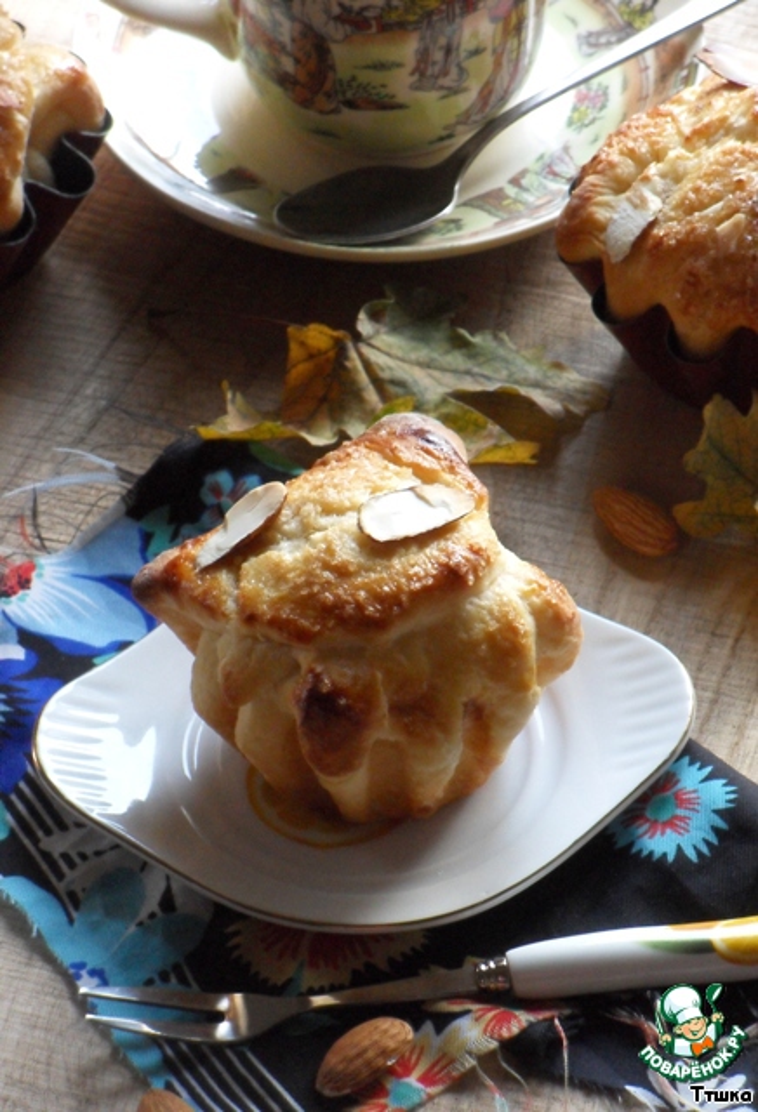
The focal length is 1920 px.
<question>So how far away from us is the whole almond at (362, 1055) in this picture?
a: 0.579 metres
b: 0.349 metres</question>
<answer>b</answer>
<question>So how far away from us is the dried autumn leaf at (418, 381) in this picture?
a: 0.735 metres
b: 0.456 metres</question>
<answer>b</answer>
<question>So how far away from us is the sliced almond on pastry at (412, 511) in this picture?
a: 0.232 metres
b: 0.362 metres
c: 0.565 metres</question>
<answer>b</answer>
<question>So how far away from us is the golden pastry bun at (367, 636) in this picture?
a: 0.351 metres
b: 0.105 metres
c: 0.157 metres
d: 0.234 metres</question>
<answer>a</answer>
